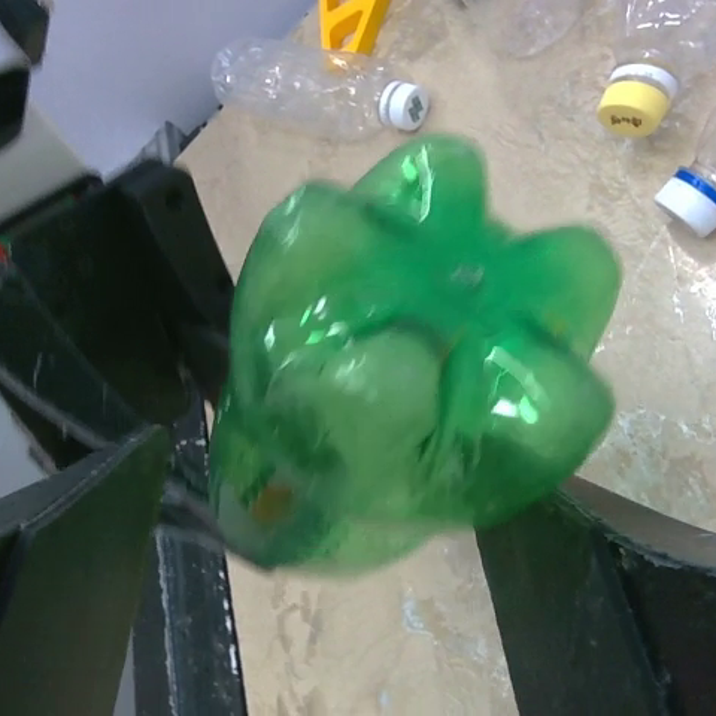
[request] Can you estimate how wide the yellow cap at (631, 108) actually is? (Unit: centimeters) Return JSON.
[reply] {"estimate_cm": 2.9}
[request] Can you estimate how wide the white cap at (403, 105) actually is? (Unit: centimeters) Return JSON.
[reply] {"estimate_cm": 3.6}
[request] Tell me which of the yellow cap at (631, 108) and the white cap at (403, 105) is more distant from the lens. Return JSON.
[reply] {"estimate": "white cap"}
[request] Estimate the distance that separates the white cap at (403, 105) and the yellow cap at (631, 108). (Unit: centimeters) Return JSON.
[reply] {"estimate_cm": 16.7}
